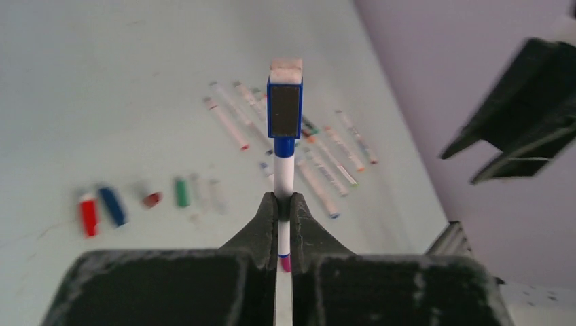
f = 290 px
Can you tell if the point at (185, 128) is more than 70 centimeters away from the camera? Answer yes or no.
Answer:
No.
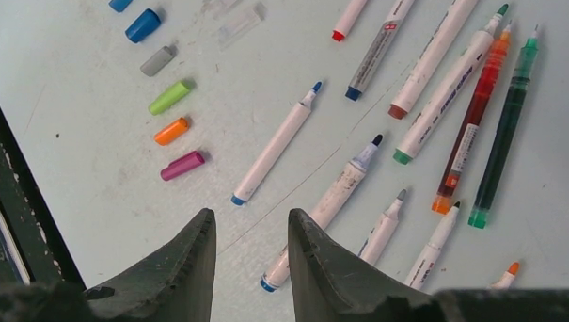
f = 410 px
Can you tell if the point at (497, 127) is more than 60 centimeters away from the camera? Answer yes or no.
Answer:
No.
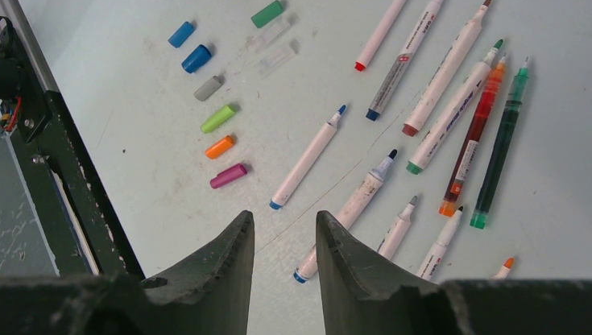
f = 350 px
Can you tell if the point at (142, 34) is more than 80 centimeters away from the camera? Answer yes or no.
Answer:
No.
